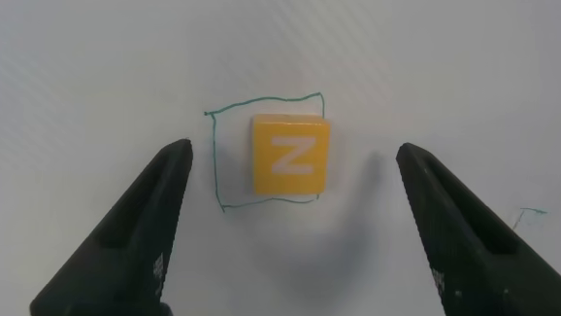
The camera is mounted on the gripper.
Prompt: Quick one: the point at (169, 157) or the point at (351, 285), which is farther out from the camera?
Response: The point at (351, 285).

Prompt: Is the distance from the camera to the point at (493, 247) greater than the distance to the point at (513, 38)? Write 1 for yes and 0 for no.
Response: 0

Prompt: How much farther off is the point at (285, 205) than the point at (136, 63)? A rough figure will do. Say it as you would aloud.
Response: Three centimetres.

